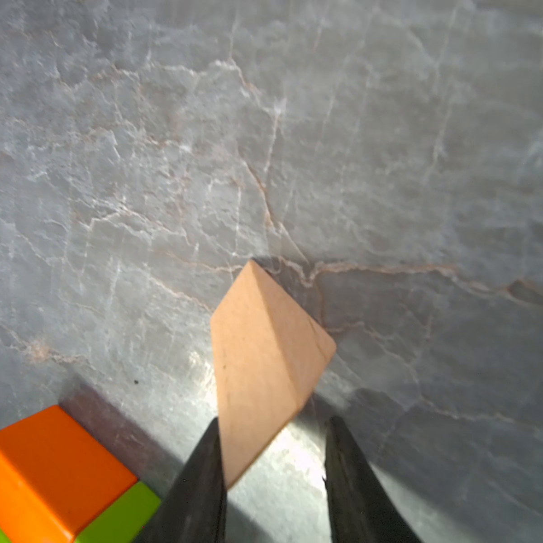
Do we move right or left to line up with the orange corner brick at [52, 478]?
Left.

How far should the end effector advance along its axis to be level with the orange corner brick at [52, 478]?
Around 0.4 inches.

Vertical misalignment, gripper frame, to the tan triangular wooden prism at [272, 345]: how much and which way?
Up by 1.3 inches.

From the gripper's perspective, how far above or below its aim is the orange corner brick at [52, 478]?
Down by 1.5 inches.

